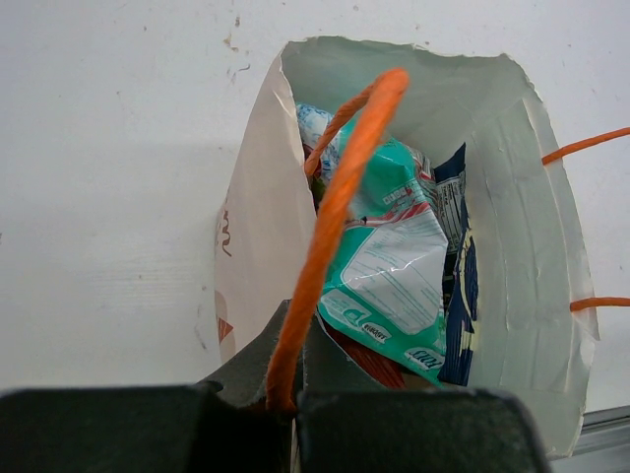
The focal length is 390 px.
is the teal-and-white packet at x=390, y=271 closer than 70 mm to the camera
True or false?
False.
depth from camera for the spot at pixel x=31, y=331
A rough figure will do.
Around 339 mm.
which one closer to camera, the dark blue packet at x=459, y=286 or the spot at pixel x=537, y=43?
The dark blue packet at x=459, y=286.
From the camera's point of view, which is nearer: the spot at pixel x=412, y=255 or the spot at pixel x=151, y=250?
The spot at pixel x=412, y=255.
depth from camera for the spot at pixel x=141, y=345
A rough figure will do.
Around 356 mm.
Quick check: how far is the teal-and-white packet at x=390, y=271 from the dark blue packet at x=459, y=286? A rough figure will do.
Around 103 mm.
